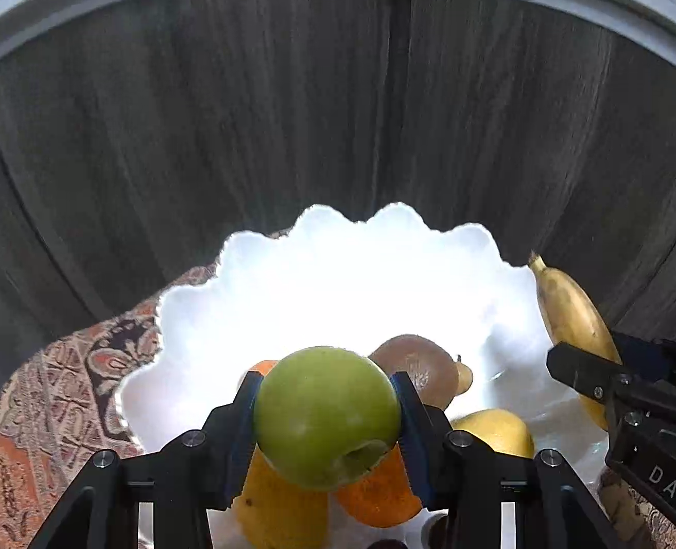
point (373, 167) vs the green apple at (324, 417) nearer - the green apple at (324, 417)
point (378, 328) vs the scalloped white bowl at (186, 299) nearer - the scalloped white bowl at (186, 299)
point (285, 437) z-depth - 0.079 meters
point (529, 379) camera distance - 0.181 meters
